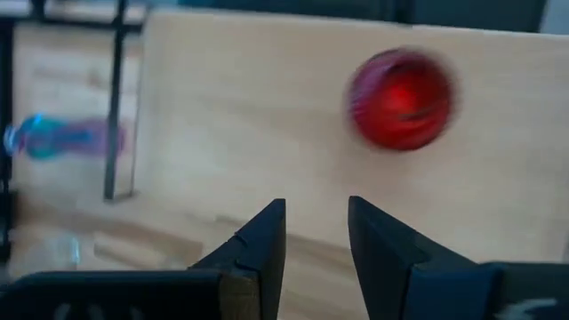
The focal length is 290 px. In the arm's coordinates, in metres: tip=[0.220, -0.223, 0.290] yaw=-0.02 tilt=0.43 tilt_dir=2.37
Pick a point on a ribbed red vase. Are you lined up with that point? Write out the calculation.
Ribbed red vase: pixel (400, 96)
Going straight down, the gripper lands at: (357, 169)
Gap right in the picture: about 0.031 m
Gap up in the picture: about 0.049 m
Picture right, in the arm's axes = (cos(yaw), sin(yaw)) = (cos(-0.02), sin(-0.02)) = (1.000, -0.020)
Picture up, in the arm's axes = (-sin(yaw), cos(yaw)) = (0.020, 1.000)
Move = gap right * picture right + gap up * picture up = 0.031 * (1.000, -0.020) + 0.049 * (0.020, 1.000) = (0.032, 0.048) m
Goal = tip + move = (0.220, -0.223) + (0.032, 0.048) = (0.252, -0.175) m
Length of the move = sqrt(0.032^2 + 0.048^2) = 0.058 m
Lined up (within 0.02 m)? 0.058 >= 0.02, so no
